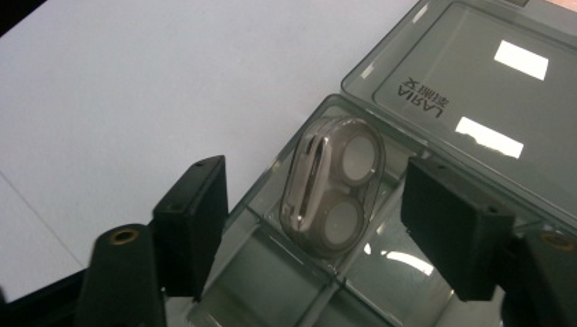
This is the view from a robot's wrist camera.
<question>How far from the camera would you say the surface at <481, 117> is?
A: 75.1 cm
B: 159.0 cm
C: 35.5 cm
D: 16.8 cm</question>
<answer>D</answer>
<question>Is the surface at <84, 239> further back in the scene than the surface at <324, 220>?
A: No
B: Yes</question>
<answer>B</answer>
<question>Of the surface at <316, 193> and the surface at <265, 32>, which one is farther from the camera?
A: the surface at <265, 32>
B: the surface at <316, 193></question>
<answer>A</answer>
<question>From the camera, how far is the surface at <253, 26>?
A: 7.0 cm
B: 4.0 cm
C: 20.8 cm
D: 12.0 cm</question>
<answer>C</answer>
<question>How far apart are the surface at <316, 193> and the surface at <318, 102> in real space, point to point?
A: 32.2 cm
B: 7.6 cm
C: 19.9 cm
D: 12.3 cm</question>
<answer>B</answer>
